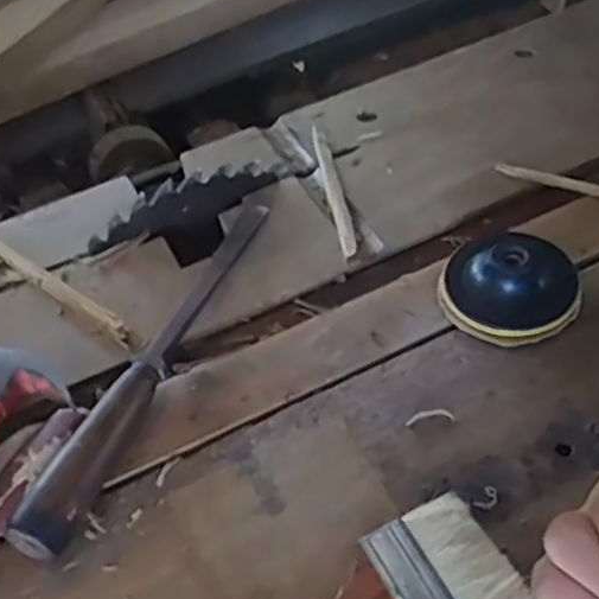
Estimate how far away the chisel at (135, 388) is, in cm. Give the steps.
Edges: (246, 204), (30, 559)
True size ≈ 27.4 cm
Size in the image = √((246 − 30)² + (559 − 204)²) = 416 px
Focal length ≈ 790 px
Depth = focal length × true size / size in the image = 790 × 27.4 / 416 = 52.0 cm
